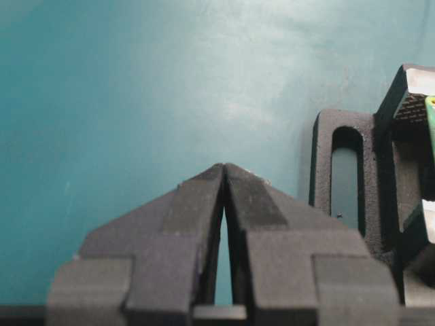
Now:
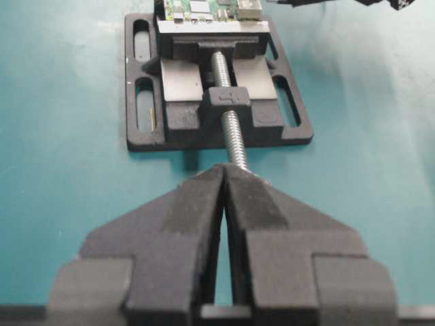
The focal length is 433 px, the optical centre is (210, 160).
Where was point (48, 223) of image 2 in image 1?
out of view
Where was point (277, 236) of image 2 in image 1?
on the gripper
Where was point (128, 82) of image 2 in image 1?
hidden
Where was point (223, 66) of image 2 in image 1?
out of view
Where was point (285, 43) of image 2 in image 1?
out of view
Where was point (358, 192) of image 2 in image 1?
out of view
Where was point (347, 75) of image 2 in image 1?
out of view
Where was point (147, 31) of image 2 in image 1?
[354, 149]
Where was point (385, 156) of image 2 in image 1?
out of view
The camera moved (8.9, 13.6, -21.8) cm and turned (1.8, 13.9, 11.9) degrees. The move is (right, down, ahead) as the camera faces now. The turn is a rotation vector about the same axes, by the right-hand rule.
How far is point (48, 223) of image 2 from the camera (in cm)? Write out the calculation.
Match in image 1: out of view, so can't triangulate
Depth ≈ 31.9 cm
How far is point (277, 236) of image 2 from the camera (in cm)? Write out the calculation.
Match in image 1: it moves with the camera, so can't triangulate
Depth ≈ 8.3 cm
